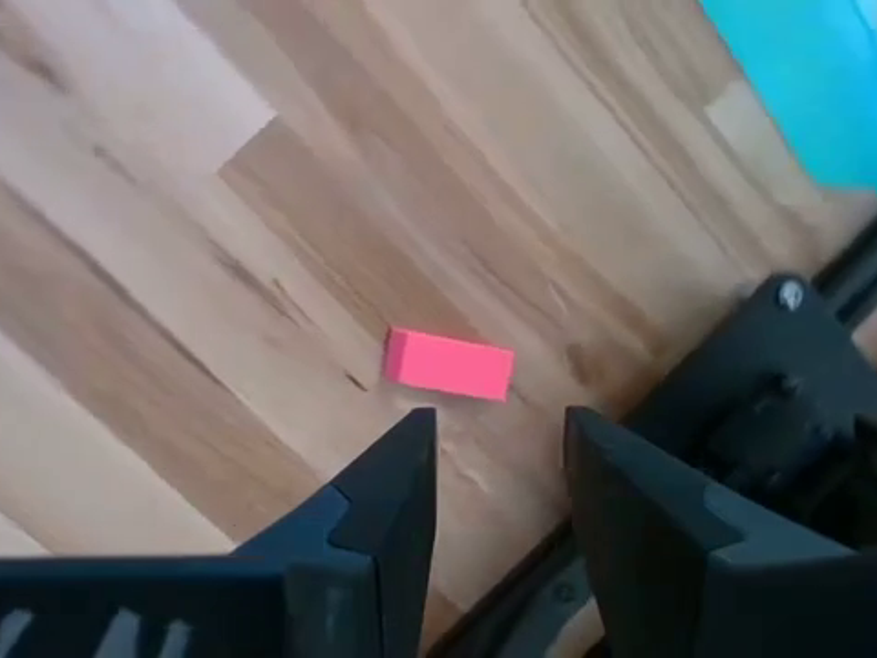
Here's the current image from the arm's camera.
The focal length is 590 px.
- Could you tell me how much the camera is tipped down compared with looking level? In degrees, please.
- 81°
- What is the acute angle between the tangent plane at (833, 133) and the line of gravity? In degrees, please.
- 66°
